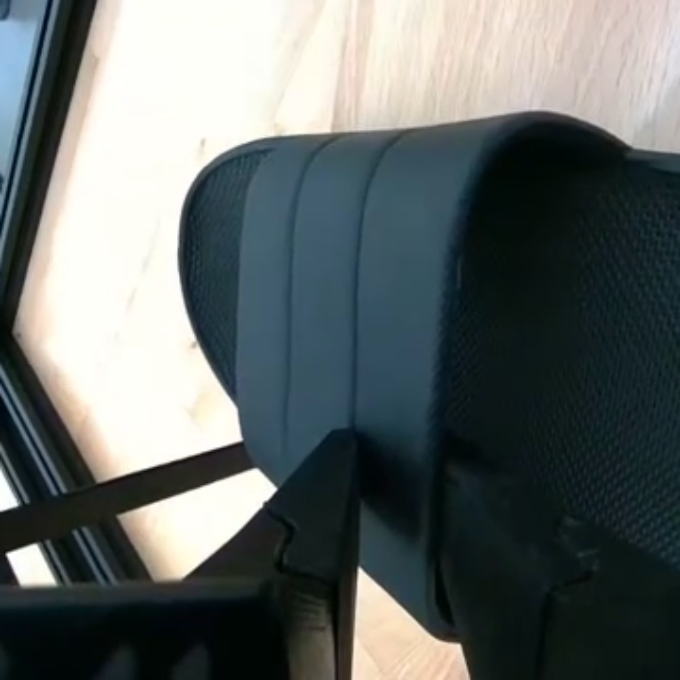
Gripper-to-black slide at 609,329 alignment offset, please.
right by 0.048 m and up by 0.014 m
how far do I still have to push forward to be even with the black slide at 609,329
0.027 m
